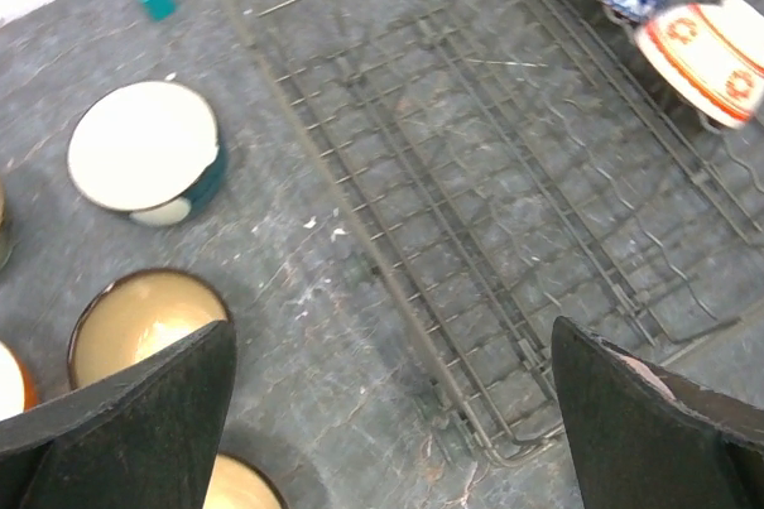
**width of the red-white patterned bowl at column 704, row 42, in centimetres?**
It measures about 9.3 centimeters.

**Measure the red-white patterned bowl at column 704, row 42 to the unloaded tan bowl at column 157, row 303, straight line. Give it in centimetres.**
The distance is about 43.6 centimeters.

